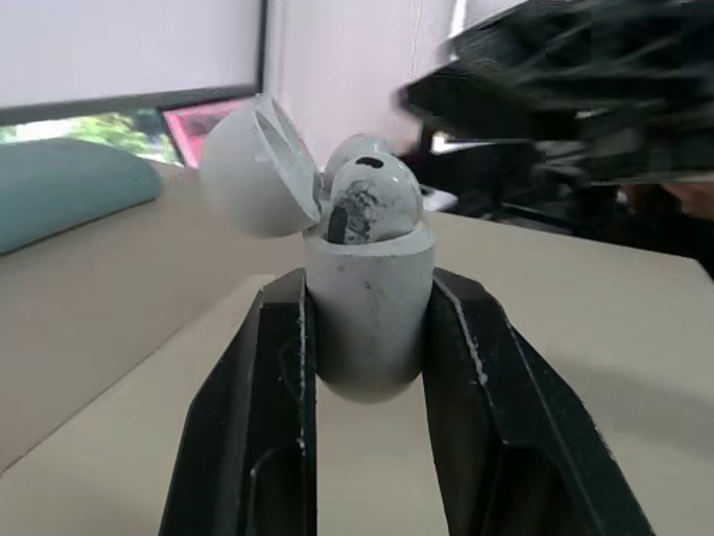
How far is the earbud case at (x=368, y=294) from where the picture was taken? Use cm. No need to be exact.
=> The camera is 8 centimeters from the earbud case at (x=368, y=294).
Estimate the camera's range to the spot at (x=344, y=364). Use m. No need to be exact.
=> The spot at (x=344, y=364) sits about 0.08 meters away.
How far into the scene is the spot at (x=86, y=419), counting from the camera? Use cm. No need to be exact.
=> Somewhere near 26 centimeters.
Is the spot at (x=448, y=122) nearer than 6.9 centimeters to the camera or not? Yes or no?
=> No.
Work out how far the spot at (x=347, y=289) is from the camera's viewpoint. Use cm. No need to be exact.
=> It's 8 centimeters away.
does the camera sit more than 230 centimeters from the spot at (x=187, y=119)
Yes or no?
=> No.
